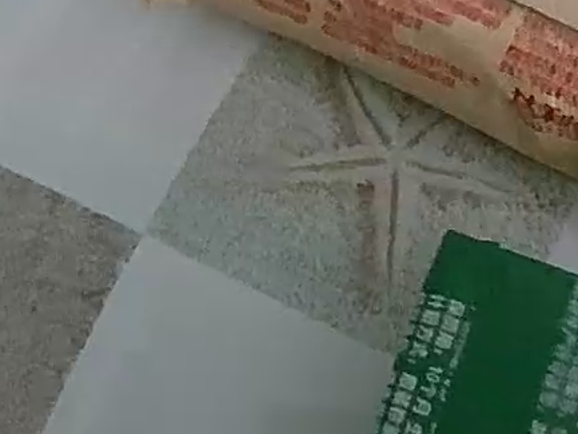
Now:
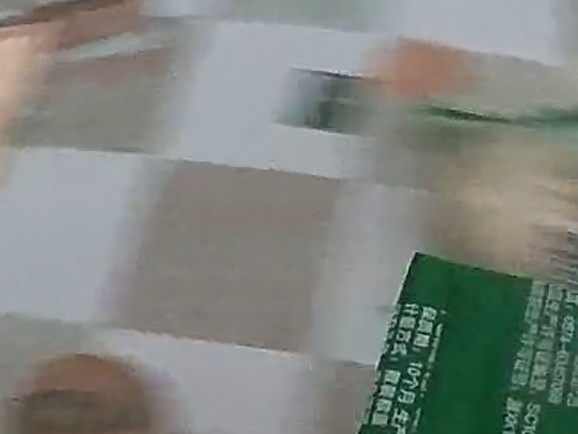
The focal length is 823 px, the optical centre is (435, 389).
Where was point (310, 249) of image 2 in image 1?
out of view
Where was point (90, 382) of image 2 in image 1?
out of view
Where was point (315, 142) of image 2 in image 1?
out of view
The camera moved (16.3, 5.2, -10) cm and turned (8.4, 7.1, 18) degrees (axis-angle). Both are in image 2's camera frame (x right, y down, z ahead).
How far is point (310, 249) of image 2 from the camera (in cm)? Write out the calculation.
Match in image 1: out of view, so can't triangulate
Estimated depth: about 25.5 cm
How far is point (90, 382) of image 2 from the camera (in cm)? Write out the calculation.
Match in image 1: out of view, so can't triangulate
Estimated depth: about 23.5 cm
